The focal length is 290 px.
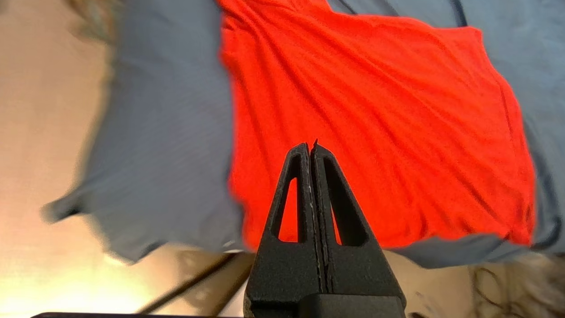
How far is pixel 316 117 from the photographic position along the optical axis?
1.369 feet

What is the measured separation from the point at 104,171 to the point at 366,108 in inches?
14.52

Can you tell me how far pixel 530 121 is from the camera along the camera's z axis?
60.2cm

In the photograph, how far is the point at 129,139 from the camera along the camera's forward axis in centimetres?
33.8

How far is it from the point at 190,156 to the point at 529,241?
0.613m

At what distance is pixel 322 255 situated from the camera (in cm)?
8.0

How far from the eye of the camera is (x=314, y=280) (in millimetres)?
74

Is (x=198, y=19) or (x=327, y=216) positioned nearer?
(x=327, y=216)

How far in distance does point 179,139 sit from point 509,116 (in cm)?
61.2

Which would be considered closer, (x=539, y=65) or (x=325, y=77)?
(x=325, y=77)

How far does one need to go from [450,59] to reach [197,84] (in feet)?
1.589

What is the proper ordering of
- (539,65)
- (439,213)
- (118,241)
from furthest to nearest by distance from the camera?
(539,65) > (439,213) > (118,241)

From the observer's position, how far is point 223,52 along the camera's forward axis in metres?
0.397

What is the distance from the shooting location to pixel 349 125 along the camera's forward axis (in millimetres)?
436

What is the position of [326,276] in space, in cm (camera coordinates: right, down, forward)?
(1.1, 3.0, 7.5)

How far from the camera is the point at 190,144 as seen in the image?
0.348 metres

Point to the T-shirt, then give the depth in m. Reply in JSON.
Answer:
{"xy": [377, 115], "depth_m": 0.462}

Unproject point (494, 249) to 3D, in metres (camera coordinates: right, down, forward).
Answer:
(0.402, 0.172, 0.545)
